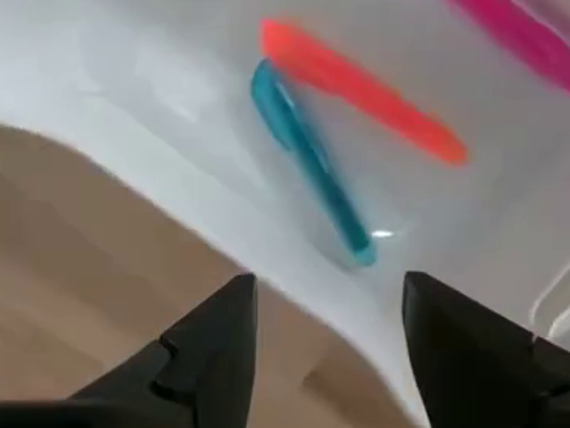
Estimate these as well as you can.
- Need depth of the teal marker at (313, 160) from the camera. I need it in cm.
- The depth is 19.2 cm.
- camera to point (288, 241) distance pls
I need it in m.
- Roughly 0.208 m from the viewpoint.
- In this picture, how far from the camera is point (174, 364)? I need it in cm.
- About 6.7 cm from the camera.
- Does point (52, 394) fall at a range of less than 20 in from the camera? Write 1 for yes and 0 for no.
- 1
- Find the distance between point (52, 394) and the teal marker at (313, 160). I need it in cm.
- I get 16.1 cm.
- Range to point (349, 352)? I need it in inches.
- About 8.8 in.
